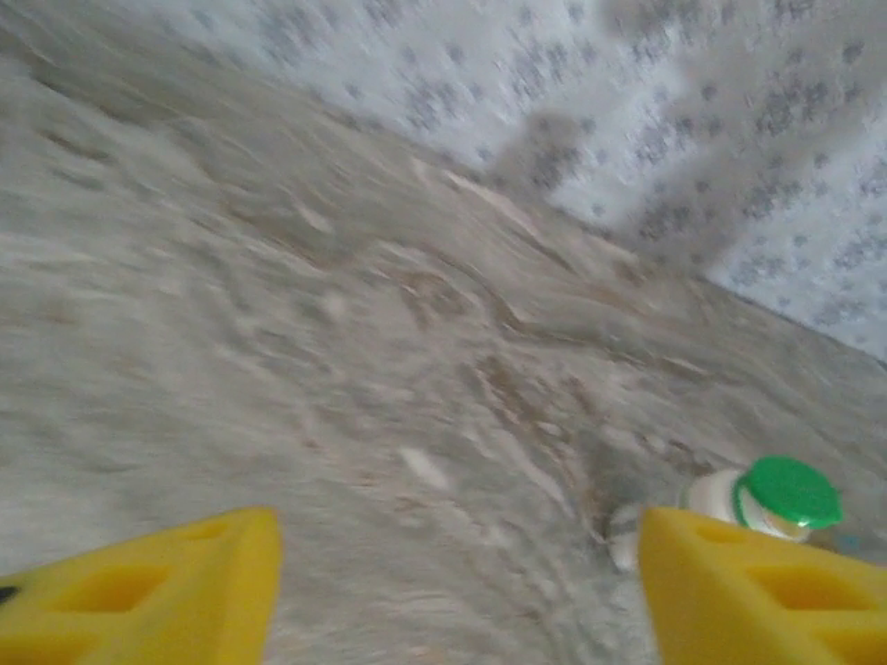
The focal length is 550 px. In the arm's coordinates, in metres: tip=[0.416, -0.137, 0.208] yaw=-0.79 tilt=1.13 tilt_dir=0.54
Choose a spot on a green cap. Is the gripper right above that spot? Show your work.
Green cap: at (790, 488)
Where the gripper would land: (261, 645)
Offset right in the image ≈ 0.210 m
Offset up in the image ≈ 0.065 m
Image right, in the arm's axes = (cos(yaw), sin(yaw)) = (cos(-0.79), sin(-0.79)) = (0.704, -0.710)
Image up, in the arm's axes = (-sin(yaw), cos(yaw)) = (0.710, 0.704)
Move = offset right * image right + offset up * image up = 0.210 * (0.704, -0.710) + 0.065 * (0.710, 0.704) = (0.194, -0.103) m
New position = tip + move = (0.416, -0.137) + (0.194, -0.103) = (0.610, -0.240) m
Distance to move = sqrt(0.194^2 + (-0.103)^2) = 0.220 m
Lined up (within 0.02 m)? 0.220 >= 0.02, so no
